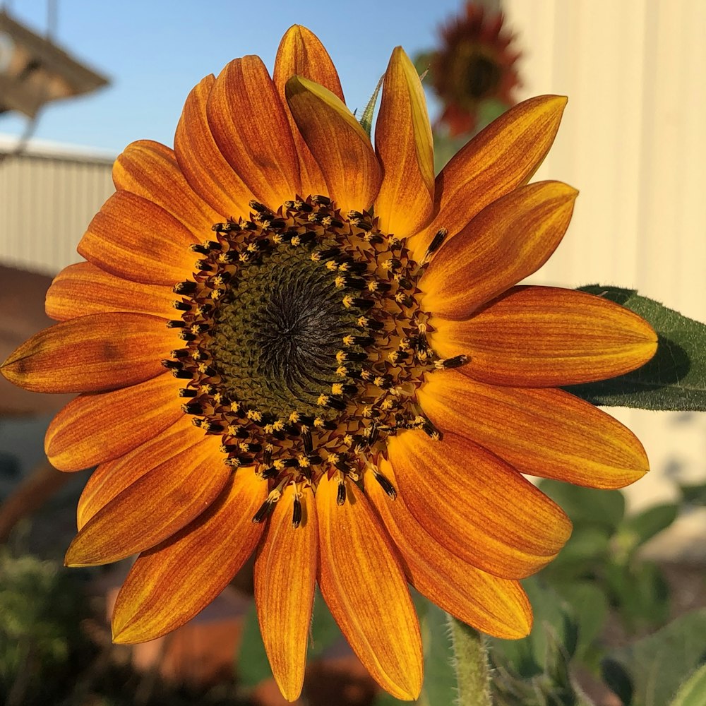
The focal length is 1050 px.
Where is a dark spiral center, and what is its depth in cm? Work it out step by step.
Position in the image: (281, 333)
Edge pixels: (270, 409), (289, 248)
Size in pixels = √((289 − 270)² + (409 − 248)²) = 162 px
True size ≈ 3.7 cm
Depth = focal length × true size / size in pixels = 1050 × 3.7 / 162 = 24.0 cm
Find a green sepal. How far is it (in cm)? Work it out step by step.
Position in the image: (371, 109)
Edge pixels: (366, 133), (381, 75)
Size in pixels = √((381 − 366)² + (133 − 75)²) = 60 px
True size ≈ 1.3 cm
Depth = focal length × true size / size in pixels = 1050 × 1.3 / 60 = 22.8 cm
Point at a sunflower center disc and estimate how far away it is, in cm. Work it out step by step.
Position in the image: (302, 340)
Edge pixels: (294, 202), (313, 481)
Size in pixels = √((313 − 294)² + (481 − 202)²) = 280 px
True size ≈ 6.4 cm
Depth = focal length × true size / size in pixels = 1050 × 6.4 / 280 = 24.0 cm
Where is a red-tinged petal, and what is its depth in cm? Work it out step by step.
Position in the image: (521, 421)
Edge pixels: (417, 391), (648, 467)
Size in pixels = √((648 − 417)² + (467 − 391)²) = 243 px
True size ≈ 4.6 cm
Depth = focal length × true size / size in pixels = 1050 × 4.6 / 243 = 19.9 cm
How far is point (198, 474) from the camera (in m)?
0.236
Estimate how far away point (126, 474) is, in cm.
23.3
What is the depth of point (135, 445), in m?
0.235
